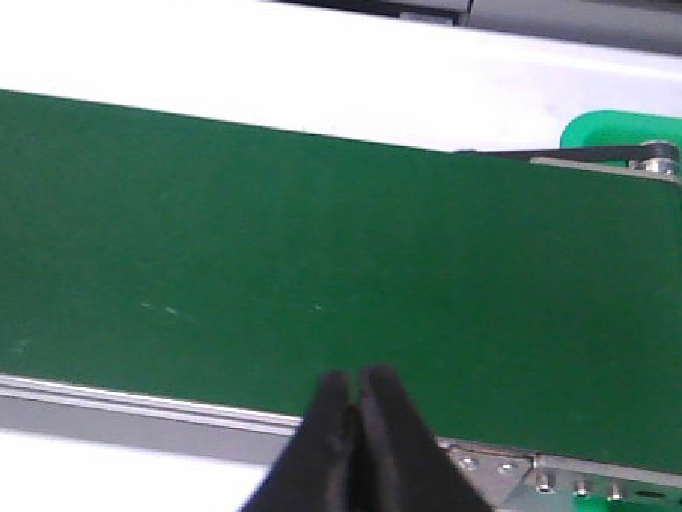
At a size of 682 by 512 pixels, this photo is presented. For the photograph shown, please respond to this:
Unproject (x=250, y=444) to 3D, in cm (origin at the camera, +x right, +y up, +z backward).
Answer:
(-3.9, -8.2, -32.8)

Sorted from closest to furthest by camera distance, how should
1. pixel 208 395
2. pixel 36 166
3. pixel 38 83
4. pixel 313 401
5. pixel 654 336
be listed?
pixel 313 401 < pixel 208 395 < pixel 654 336 < pixel 36 166 < pixel 38 83

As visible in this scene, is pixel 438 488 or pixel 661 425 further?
pixel 661 425

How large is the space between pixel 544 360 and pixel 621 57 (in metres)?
0.30

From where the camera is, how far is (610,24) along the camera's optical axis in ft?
1.73

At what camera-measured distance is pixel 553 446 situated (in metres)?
0.30

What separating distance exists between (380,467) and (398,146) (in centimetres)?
30.4

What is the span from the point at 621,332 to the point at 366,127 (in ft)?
0.70

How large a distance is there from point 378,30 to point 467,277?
256mm

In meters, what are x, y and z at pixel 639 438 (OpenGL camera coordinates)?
(0.120, -0.074, -0.303)

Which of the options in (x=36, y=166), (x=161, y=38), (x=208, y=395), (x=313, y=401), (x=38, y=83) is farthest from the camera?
(x=161, y=38)

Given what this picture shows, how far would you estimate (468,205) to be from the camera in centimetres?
36.1

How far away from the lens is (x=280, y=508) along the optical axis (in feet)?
0.25

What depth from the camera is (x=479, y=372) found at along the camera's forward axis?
315 mm

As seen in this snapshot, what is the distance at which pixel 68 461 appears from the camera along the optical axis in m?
0.36

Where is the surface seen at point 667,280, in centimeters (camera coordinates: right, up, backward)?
(15.2, -1.1, -34.5)

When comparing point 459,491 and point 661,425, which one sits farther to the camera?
point 661,425

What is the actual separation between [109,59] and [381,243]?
25.9 centimetres

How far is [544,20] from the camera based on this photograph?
53.1cm

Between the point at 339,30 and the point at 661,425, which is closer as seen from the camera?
the point at 661,425

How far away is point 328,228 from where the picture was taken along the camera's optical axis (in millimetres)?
349

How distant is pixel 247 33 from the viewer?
1.692 feet

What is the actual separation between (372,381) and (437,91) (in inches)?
16.32
